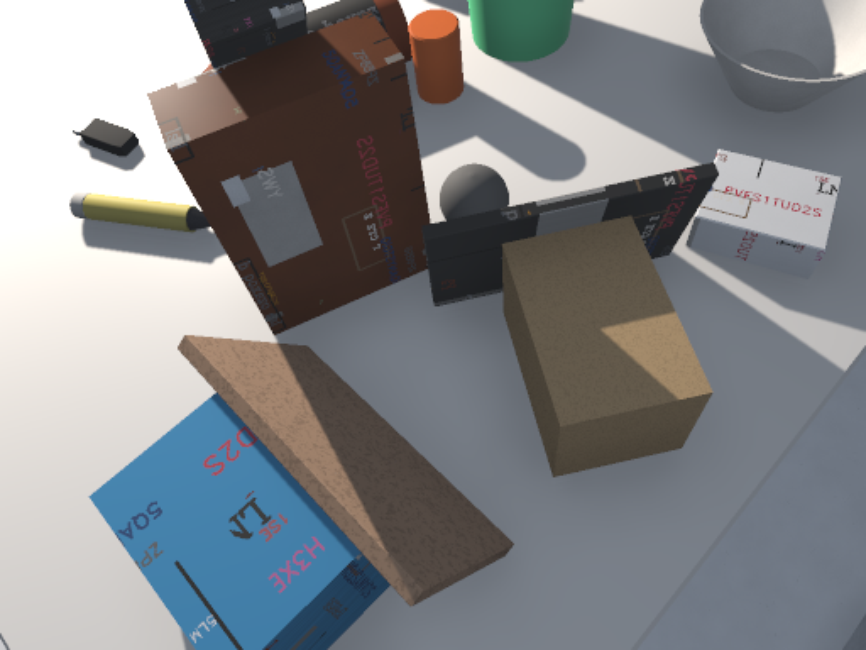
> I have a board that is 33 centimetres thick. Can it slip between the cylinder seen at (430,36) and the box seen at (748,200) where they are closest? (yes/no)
No
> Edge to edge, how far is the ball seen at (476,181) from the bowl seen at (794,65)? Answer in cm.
15 centimetres
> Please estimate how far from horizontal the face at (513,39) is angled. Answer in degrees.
86 deg
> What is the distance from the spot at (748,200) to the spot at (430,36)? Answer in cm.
21 centimetres
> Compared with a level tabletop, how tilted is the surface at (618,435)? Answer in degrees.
90 deg
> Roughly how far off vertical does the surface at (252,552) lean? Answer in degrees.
90 deg
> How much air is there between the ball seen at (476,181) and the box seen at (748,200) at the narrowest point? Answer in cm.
10 centimetres
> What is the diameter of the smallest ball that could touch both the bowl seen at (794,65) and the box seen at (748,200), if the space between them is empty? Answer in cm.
5 centimetres
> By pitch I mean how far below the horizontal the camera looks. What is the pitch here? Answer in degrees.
58 deg
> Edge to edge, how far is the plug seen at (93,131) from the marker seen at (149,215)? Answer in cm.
4 centimetres
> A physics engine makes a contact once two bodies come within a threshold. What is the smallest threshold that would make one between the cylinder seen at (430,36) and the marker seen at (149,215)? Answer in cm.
16 centimetres
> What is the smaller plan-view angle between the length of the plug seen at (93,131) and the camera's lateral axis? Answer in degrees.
27 deg
